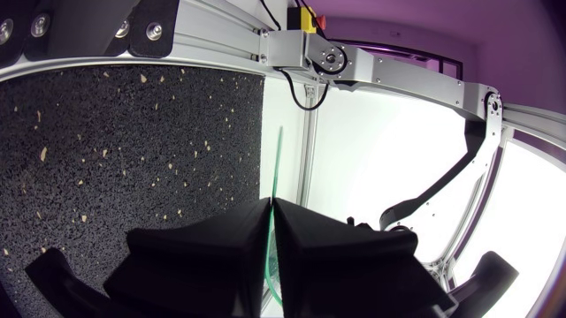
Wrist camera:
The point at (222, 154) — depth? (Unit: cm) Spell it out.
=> Twenty-seven centimetres
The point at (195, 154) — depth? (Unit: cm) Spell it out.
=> Twenty-two centimetres
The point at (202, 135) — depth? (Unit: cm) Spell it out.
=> Twenty-three centimetres
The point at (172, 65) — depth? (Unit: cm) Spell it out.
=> Sixteen centimetres
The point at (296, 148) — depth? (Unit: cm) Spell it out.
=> Sixty-five centimetres
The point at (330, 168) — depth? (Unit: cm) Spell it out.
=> Seventy-four centimetres
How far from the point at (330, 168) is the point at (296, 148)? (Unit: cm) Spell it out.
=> Eighteen centimetres
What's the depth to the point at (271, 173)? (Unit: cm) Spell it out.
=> Forty-eight centimetres
